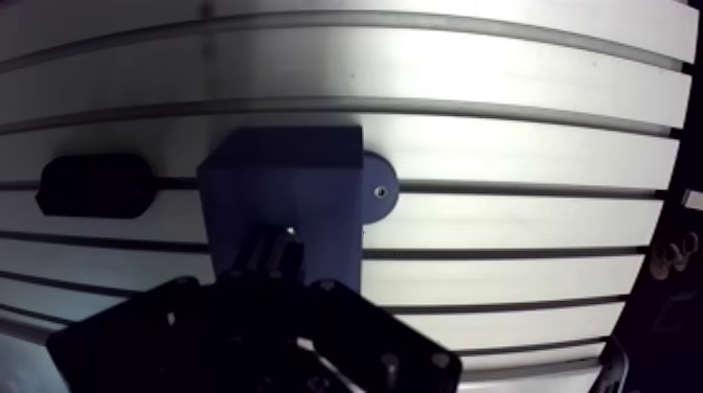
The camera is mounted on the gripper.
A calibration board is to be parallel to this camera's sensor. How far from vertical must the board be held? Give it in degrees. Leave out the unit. 65
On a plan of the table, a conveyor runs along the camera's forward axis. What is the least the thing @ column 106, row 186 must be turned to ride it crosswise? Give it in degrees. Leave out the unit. 1
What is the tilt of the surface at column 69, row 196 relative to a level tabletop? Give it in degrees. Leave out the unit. 8
